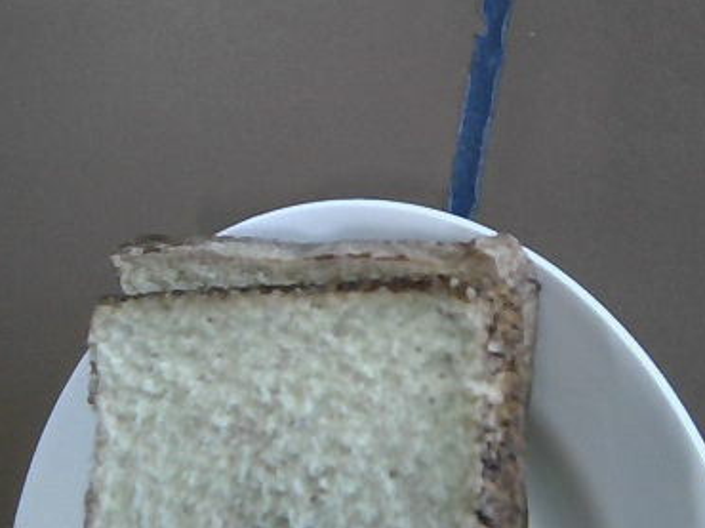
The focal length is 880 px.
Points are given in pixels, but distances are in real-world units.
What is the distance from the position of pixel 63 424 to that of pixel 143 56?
0.138m

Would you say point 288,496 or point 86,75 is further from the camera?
point 86,75

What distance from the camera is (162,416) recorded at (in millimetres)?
192

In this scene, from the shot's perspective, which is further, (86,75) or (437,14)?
(86,75)

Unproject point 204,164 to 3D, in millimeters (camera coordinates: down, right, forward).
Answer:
(-33, -49, 296)

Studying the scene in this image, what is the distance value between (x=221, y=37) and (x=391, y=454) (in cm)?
18.1

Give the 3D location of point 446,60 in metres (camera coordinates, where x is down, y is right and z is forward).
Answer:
(-0.060, 0.028, 0.255)

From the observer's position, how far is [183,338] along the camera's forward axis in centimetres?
19.5

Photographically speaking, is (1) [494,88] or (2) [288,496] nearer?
(2) [288,496]

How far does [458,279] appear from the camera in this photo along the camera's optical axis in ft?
0.592

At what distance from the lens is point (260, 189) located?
281 millimetres

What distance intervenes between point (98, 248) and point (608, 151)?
0.181 m

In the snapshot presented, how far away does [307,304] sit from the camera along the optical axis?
0.188 meters

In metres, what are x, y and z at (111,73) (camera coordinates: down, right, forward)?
(-0.071, -0.090, 0.330)

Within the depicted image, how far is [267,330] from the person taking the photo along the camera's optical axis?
7.46 inches

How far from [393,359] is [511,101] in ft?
0.312

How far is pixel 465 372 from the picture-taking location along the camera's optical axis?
6.85 inches

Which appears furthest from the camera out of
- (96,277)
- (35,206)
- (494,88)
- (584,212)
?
(35,206)

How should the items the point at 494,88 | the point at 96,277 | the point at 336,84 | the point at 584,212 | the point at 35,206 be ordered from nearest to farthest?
the point at 584,212
the point at 494,88
the point at 336,84
the point at 96,277
the point at 35,206

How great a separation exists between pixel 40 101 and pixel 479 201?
0.196 m

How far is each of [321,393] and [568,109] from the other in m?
0.105

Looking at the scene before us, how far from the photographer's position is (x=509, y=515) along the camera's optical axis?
0.174 meters

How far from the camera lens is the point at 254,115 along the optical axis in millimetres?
289
